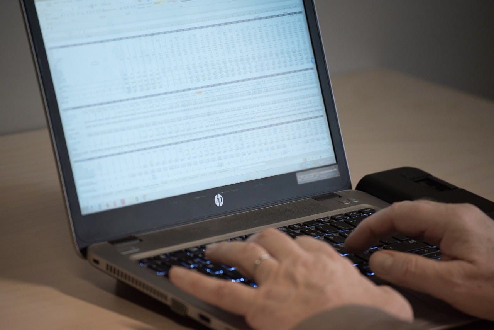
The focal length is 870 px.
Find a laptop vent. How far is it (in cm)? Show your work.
Pixel: (136, 283)
Edge pixels: (106, 266), (167, 300)
Size in the image = sqrt((167 - 106)**2 + (300 - 266)**2) = 70 px
Real size ~ 5.0 cm
Depth = focal length * real size / size in the image = 870 * 5.0 / 70 = 62.1 cm
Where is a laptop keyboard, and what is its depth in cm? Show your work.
Pixel: (309, 228)
Edge pixels: (141, 265), (432, 245)
Size in the image = sqrt((432 - 141)**2 + (265 - 245)**2) = 292 px
Real size ~ 22.7 cm
Depth = focal length * real size / size in the image = 870 * 22.7 / 292 = 67.6 cm
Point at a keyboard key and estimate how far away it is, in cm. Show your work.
Pixel: (407, 246)
Edge pixels: (384, 248), (428, 245)
Size in the image = sqrt((428 - 384)**2 + (248 - 245)**2) = 44 px
Real size ~ 3.5 cm
Depth = focal length * real size / size in the image = 870 * 3.5 / 44 = 69.2 cm
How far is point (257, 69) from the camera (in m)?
0.754
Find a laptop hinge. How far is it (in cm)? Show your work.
Pixel: (125, 241)
Edge pixels: (109, 242), (141, 239)
Size in the image = sqrt((141 - 109)**2 + (242 - 239)**2) = 32 px
Real size ~ 2.6 cm
Depth = focal length * real size / size in the image = 870 * 2.6 / 32 = 70.7 cm
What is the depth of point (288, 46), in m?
0.771
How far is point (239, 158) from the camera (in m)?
0.740
